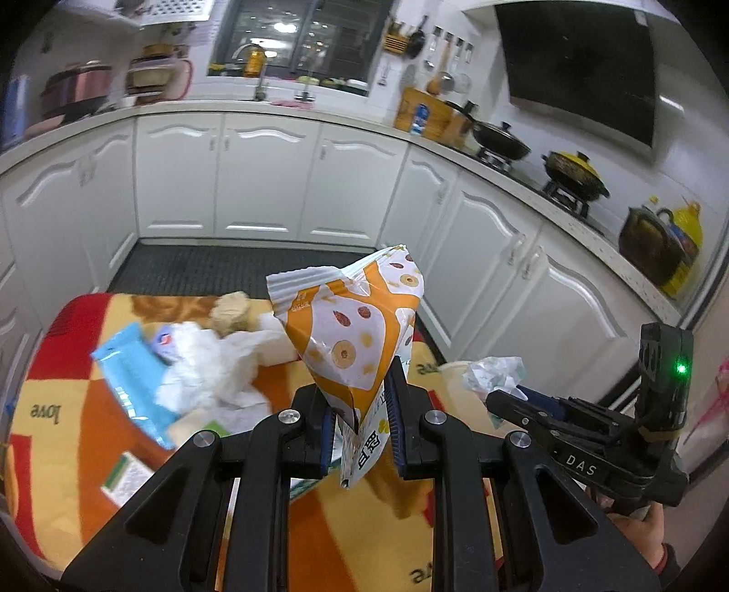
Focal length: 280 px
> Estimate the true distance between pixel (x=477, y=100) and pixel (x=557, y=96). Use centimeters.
Approximately 61 centimeters.
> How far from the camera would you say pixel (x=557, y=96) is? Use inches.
Approximately 32 inches.
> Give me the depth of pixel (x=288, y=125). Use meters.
Approximately 1.06 meters.
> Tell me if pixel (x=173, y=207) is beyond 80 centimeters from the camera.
Yes.
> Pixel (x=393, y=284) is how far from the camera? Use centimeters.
Approximately 11 centimeters.
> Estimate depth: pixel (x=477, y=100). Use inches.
Approximately 51 inches.
